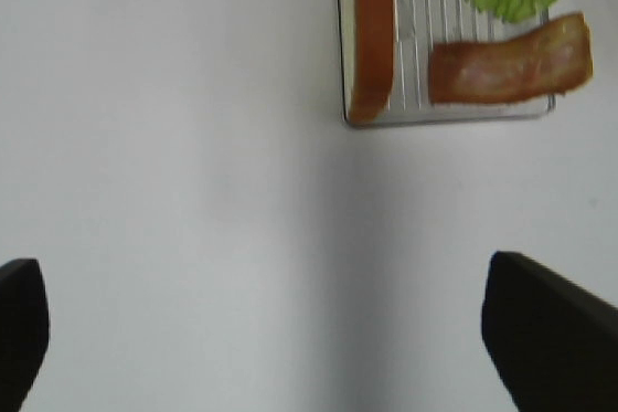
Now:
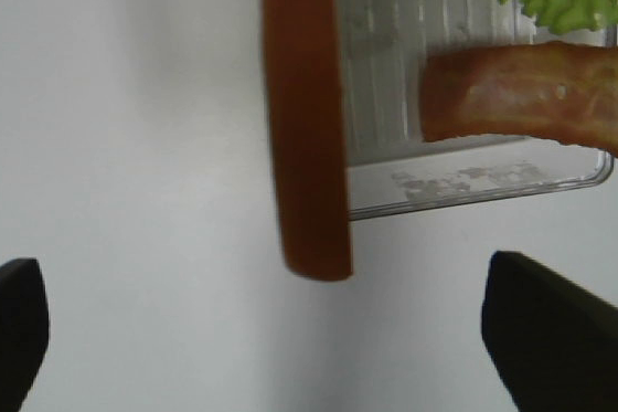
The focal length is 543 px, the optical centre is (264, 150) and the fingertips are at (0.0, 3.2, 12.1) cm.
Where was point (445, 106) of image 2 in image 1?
[445, 80]
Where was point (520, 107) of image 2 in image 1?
[495, 85]
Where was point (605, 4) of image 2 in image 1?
out of view
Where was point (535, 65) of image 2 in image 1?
[503, 54]
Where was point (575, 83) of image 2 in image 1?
[528, 56]
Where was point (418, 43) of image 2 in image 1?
[428, 38]
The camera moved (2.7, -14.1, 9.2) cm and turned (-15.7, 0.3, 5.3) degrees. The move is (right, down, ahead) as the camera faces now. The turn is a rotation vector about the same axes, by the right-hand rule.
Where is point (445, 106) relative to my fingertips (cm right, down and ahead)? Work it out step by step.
Match in image 1: (445, 80)
Lens distortion: small
With the camera's turn undone = (445, 80) rotated by (15.7, -0.3, -5.3) degrees = (442, -99)
Shift in y = -99 - 106 = -205 px
Pixels from centre = -99 - 150 = -249 px
Depth = (focal length * move down - pixels from centre * move ahead) / shift = (543 * (-14.1) - (-249) * 9.2) / (-205) = (-7656.3 - (-2290.8)) / (-205) = -5365.5 / (-205) = 26.2 cm
Right of the camera = (x - centre x) * depth / focal length = (445 - 264) * 26.2 / 543 = 8.7 cm
Down from the camera = (y - centre y) * depth / focal length = (106 - 150) * 26.2 / 543 = -2.1 cm
Offset = (right, down, depth) - fingertips = (8.7, -2.1, 26.2) - (0.0, 3.2, 12.1) = (8.7, -5.3, 14.1) cm
Would the fingertips close on that exact spot? no
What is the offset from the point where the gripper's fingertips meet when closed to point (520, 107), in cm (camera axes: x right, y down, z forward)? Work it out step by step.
Match in image 1: (495, 85)
Lens distortion: small
With the camera's turn undone = (495, 85) rotated by (15.7, -0.3, -5.3) degrees = (495, -98)
Shift in y = -98 - 107 = -205 px
Pixels from centre = -98 - 150 = -248 px
Depth = (focal length * move down - pixels from centre * move ahead) / shift = (543 * (-14.1) - (-248) * 9.2) / (-205) = (-7656.3 - (-2281.6)) / (-205) = -5374.7 / (-205) = 26.2 cm
Right of the camera: about 12.2 cm
Down from the camera: about -2.0 cm
Offset = (right, down, depth) - fingertips = (12.2, -2.0, 26.2) - (0.0, 3.2, 12.1) = (12.2, -5.2, 14.1) cm
Would the fingertips close on that exact spot? no
